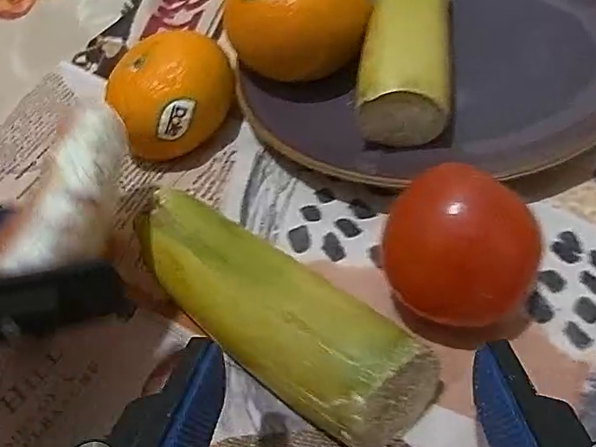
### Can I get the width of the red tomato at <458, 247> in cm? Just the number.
4.4

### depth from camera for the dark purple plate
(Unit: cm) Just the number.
22.9

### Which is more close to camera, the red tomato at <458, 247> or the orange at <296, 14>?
red tomato

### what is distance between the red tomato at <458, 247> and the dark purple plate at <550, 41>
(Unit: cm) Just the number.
14.5

